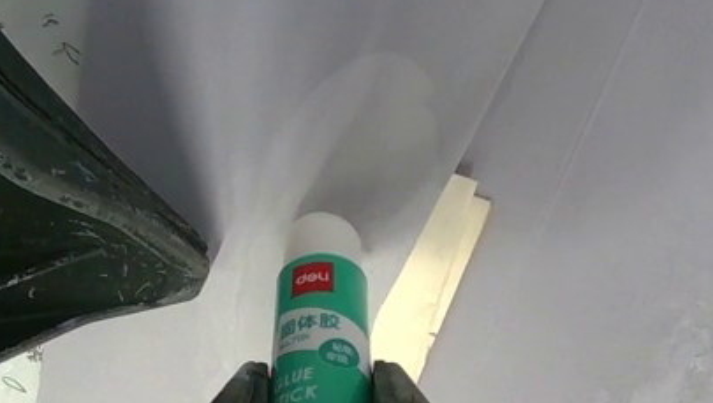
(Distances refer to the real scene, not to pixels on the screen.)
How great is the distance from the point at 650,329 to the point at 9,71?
5.81 inches

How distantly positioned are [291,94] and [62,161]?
2.31 inches

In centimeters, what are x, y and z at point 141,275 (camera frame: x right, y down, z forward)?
(-4.6, 1.6, 16.0)

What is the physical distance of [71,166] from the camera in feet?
0.423

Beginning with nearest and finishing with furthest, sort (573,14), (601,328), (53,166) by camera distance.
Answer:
1. (53,166)
2. (573,14)
3. (601,328)

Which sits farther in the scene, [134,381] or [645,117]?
[134,381]

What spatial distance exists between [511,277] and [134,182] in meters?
0.088

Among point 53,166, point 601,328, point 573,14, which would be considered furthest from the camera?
point 601,328

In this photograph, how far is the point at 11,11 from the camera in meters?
0.171

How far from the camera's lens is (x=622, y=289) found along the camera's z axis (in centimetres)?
17.8

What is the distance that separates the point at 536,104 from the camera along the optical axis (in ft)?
0.544

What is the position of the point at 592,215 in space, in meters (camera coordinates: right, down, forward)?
(0.052, 0.004, 0.173)

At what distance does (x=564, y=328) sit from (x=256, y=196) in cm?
8.0

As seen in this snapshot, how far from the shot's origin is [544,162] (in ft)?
0.557

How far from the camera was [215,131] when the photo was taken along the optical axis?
175mm

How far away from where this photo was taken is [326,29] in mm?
165

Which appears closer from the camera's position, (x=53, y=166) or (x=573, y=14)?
(x=53, y=166)

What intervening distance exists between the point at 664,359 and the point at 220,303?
10.9cm

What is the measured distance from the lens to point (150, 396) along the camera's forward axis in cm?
20.3

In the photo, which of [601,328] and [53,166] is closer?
[53,166]

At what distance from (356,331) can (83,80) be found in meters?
0.087

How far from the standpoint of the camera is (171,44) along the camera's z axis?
0.557ft

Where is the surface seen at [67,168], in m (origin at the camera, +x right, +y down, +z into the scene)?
(-0.048, -0.005, 0.127)
